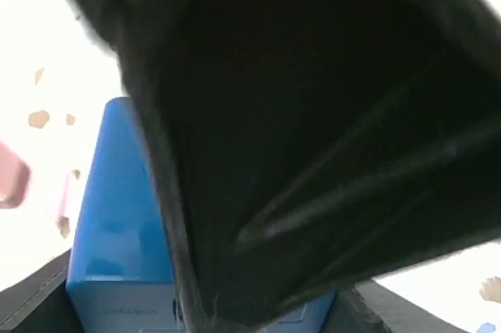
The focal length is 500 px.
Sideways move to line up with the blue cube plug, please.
left: 0.015 m
